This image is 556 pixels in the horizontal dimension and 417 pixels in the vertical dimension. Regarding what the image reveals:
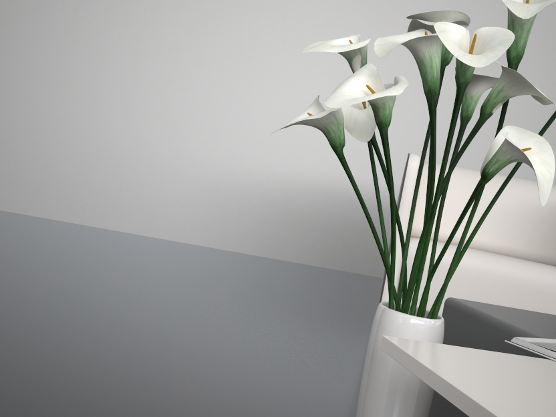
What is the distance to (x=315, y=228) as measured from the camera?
12.6ft

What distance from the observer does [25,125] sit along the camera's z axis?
3411 mm

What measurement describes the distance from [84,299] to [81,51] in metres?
2.08

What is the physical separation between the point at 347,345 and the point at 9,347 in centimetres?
105

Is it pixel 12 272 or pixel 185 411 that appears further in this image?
pixel 12 272

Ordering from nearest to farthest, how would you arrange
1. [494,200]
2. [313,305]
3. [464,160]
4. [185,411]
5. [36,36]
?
[494,200] < [185,411] < [313,305] < [36,36] < [464,160]

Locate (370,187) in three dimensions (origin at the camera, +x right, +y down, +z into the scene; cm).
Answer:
(61, -14, 389)

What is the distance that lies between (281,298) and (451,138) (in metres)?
1.85

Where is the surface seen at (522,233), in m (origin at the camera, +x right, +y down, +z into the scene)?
(0.99, 0.10, 2.40)

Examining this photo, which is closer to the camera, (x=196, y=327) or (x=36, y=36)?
(x=196, y=327)

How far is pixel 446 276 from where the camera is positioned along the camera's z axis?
0.92m

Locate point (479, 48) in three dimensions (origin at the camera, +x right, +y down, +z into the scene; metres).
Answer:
(0.23, -0.19, 0.67)

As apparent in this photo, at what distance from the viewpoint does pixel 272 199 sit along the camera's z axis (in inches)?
148

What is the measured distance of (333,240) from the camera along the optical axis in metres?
3.87

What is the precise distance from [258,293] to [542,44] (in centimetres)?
293

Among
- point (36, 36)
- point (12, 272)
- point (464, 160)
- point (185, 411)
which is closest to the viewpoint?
point (185, 411)

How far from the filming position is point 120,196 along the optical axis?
3559mm

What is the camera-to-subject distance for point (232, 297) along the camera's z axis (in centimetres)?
234

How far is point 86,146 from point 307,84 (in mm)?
1418

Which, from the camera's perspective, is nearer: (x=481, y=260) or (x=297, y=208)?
(x=481, y=260)

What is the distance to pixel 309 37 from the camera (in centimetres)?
372

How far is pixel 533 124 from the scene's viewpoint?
13.5 ft

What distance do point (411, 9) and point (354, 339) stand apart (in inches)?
102
